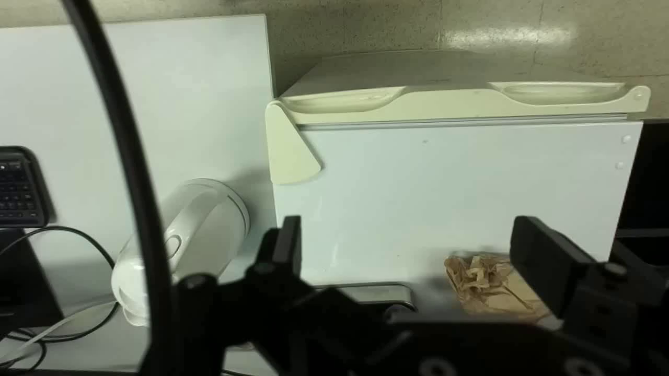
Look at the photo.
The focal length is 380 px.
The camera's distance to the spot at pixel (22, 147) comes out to 686 millimetres.
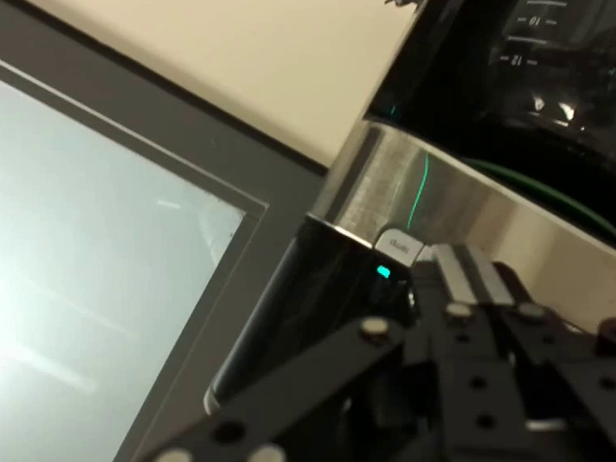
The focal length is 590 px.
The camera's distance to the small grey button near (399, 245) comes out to 225 millimetres.
